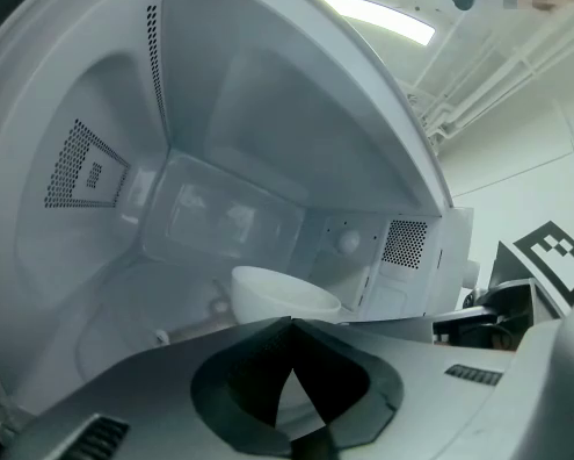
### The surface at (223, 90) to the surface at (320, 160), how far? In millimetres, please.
around 100 mm

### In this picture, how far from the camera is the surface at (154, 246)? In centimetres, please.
around 23.8 cm

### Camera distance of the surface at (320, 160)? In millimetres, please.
around 156 mm

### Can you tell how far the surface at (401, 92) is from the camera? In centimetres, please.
around 8.0 cm

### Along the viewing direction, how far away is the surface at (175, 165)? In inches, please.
around 9.4 in

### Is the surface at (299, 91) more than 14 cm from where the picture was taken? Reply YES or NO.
NO

